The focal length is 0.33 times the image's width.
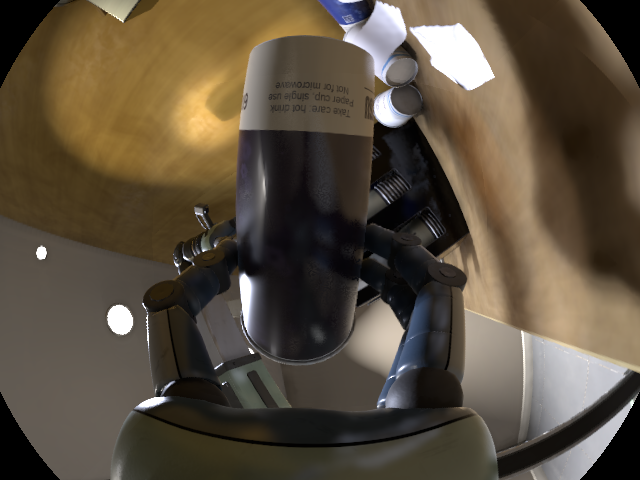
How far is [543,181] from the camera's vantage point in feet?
0.266

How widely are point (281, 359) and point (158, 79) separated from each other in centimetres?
52.5

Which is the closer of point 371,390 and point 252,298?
point 252,298

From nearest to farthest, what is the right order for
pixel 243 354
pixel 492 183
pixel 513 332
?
pixel 492 183, pixel 243 354, pixel 513 332

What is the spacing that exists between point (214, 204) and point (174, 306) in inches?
31.22

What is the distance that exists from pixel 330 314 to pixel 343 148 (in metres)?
0.077

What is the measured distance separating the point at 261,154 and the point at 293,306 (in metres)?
0.066

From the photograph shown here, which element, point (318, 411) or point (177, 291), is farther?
point (177, 291)

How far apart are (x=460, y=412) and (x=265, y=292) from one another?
8.7cm

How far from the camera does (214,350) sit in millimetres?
300

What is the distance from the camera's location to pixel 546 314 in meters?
0.095

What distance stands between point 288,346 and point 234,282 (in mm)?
1975

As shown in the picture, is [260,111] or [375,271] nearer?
[260,111]

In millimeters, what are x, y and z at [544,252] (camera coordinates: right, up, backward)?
(170, -9, -97)

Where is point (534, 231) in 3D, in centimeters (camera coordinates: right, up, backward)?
(16.9, 0.7, -10.7)

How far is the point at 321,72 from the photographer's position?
2.11 inches

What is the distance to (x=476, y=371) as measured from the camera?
1209 millimetres

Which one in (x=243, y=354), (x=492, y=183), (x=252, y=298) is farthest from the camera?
(x=243, y=354)

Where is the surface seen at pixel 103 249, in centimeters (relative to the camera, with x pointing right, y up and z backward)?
(-136.5, -6.0, -84.7)

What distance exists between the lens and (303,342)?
10.6cm

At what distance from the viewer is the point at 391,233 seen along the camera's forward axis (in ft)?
0.357

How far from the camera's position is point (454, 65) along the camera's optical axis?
12.0cm

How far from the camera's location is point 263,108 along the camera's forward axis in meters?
0.061
